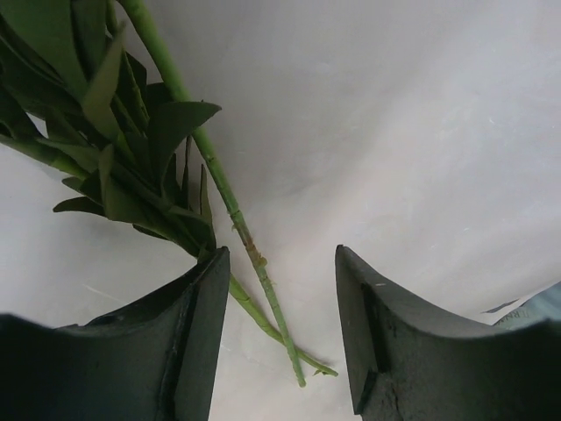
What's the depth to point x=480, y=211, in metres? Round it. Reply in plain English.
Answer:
Point x=480, y=211 is at a depth of 0.25 m.
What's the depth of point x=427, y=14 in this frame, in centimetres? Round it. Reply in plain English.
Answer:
The camera sees point x=427, y=14 at a depth of 14 cm.
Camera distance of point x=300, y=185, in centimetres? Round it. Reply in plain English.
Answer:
The z-distance from the camera to point x=300, y=185 is 17 cm.
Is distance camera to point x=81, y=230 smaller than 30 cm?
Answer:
Yes
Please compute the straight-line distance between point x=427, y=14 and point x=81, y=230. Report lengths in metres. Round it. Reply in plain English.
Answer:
A string stretched from point x=427, y=14 to point x=81, y=230 would measure 0.16 m.
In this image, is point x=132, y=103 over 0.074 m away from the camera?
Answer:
Yes
